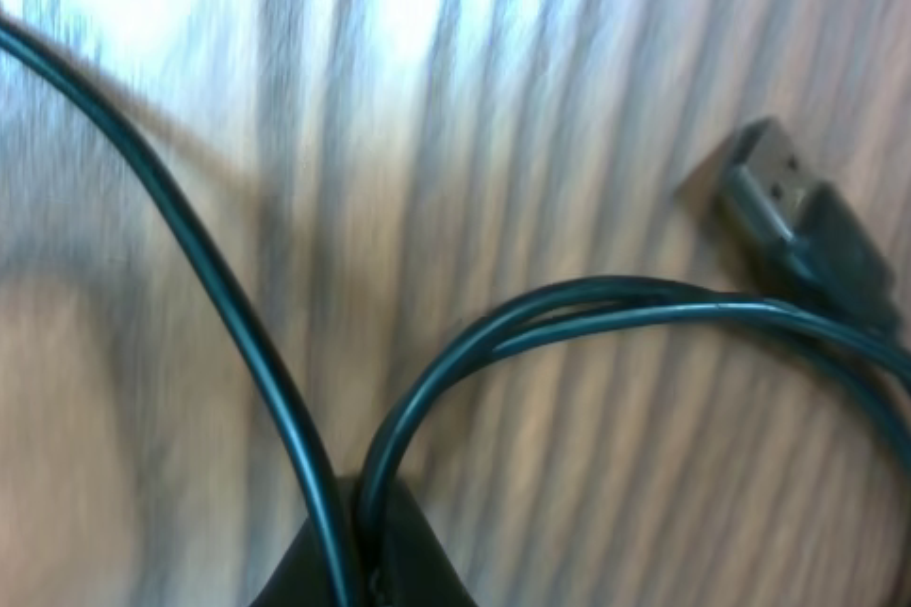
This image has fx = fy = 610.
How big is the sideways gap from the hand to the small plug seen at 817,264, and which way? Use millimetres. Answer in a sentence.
The lateral offset of the small plug seen at 817,264 from the gripper fingertips is 67 millimetres to the right.
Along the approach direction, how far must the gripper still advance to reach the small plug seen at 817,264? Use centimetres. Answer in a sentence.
The gripper's remaining advance to be level with the small plug seen at 817,264 is 1.3 centimetres.
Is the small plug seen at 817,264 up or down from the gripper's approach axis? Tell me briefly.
It's up in the gripper's frame.
